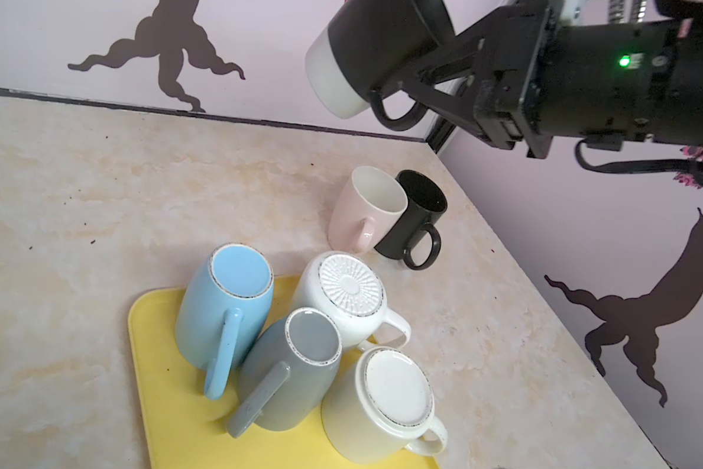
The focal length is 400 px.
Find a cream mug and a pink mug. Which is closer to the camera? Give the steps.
Cream mug: at (377, 407), depth ≈ 34.0 cm
Pink mug: at (381, 191), depth ≈ 53.9 cm
Compare the depths: 34.0 < 53.9
Answer: cream mug
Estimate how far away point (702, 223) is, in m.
0.57
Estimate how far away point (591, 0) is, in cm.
24.0
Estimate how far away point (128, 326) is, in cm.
37.5
